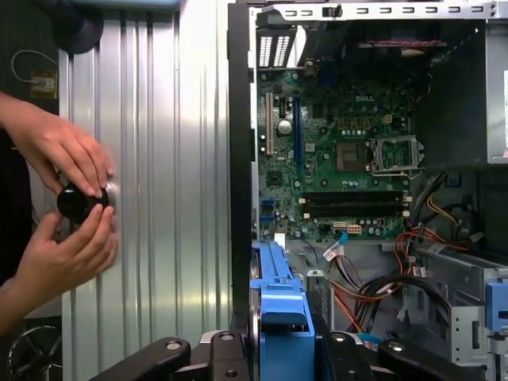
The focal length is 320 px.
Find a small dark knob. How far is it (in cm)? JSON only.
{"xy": [75, 205], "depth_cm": 41.6}
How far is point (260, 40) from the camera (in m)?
0.359
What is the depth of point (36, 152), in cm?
41.0
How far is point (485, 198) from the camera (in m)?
0.445
